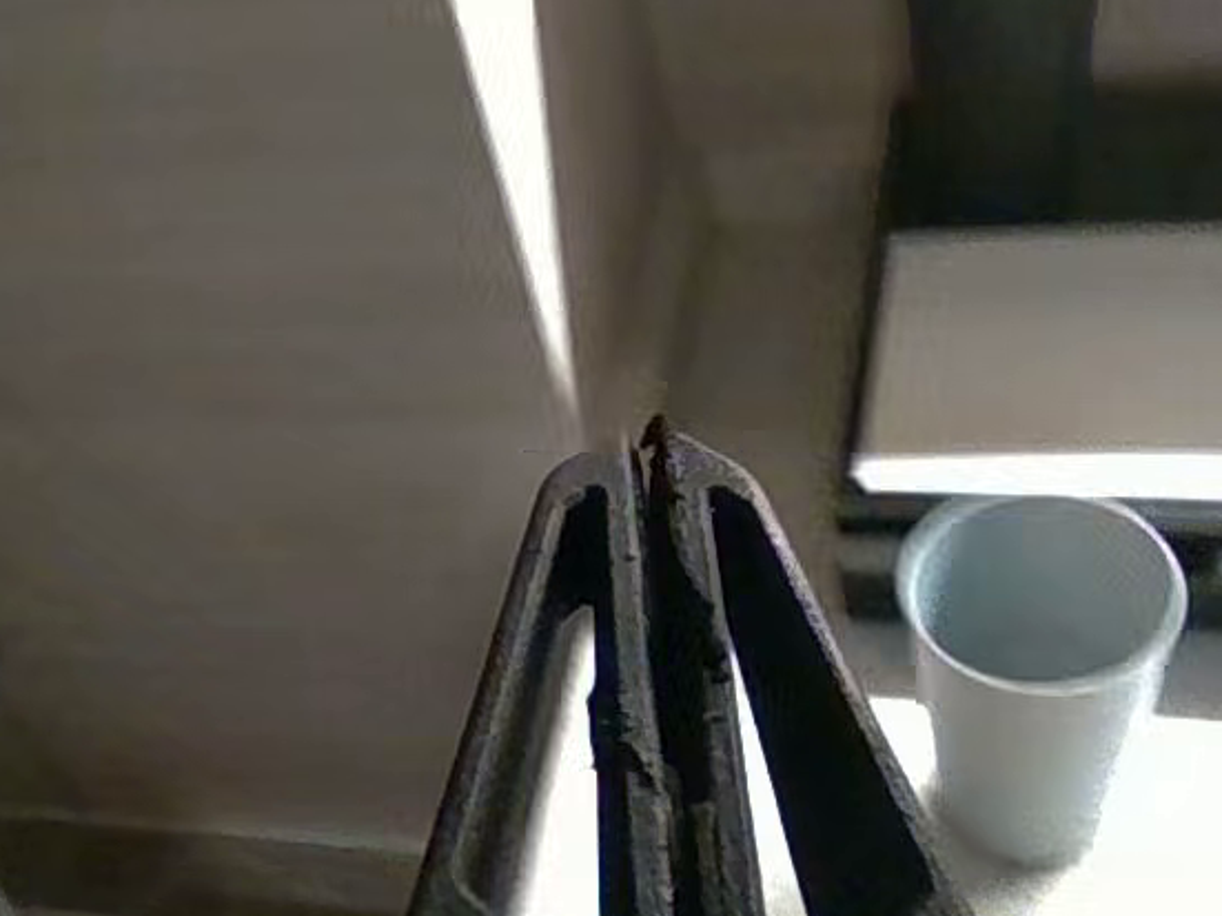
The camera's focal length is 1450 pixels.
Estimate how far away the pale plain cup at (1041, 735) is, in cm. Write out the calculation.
Actual size ≈ 12.4 cm
Edges: (1041, 495), (1041, 866)
Size in pixels = 866 − 495 = 371 px
Distance = focal length × actual size / size in pixels = 1450 × 12.4 / 371 = 48.5 cm
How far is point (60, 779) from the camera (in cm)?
89.1
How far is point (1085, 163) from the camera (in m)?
0.612
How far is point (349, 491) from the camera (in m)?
0.609
